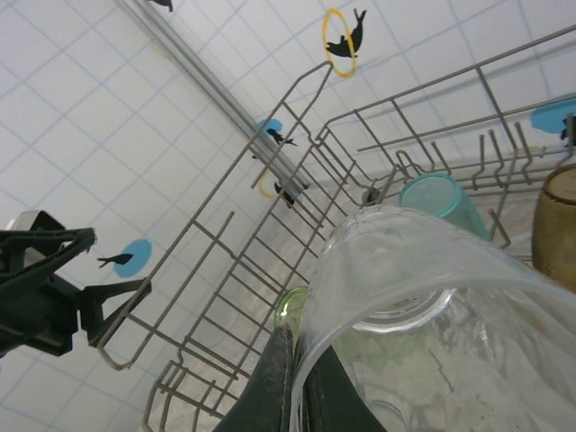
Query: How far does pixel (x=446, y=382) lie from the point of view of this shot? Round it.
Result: 14 centimetres
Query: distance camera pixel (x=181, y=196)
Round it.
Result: 73 centimetres
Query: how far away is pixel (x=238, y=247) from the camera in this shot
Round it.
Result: 81 centimetres
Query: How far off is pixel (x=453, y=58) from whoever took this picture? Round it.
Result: 44 centimetres
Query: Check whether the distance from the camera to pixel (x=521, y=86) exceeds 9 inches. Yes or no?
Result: yes
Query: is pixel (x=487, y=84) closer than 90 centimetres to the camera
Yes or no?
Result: yes
